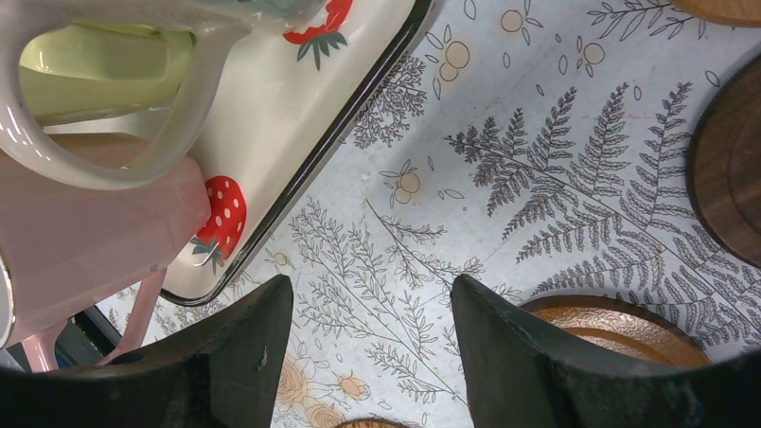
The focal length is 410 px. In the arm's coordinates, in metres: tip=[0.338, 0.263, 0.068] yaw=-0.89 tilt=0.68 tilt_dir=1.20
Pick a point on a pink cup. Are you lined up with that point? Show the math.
Pink cup: at (67, 241)
Where the gripper would land, going straight down: (420, 234)
Gap right in the image ≈ -0.116 m
Gap up in the image ≈ 0.012 m
Image right, in the arm's axes = (cos(yaw), sin(yaw)) = (cos(-0.89), sin(-0.89)) = (0.629, -0.777)
Image up, in the arm's axes = (-sin(yaw), cos(yaw)) = (0.777, 0.629)
Move = gap right × image right + gap up × image up = -0.116 × (0.629, -0.777) + 0.012 × (0.777, 0.629) = (-0.064, 0.098) m
Target = tip + move = (0.338, 0.263) + (-0.064, 0.098) = (0.274, 0.361) m
Length of the move = √((-0.064)² + 0.098²) = 0.117 m
Lined up (within 0.02 m)? 0.117 ≥ 0.02, so no
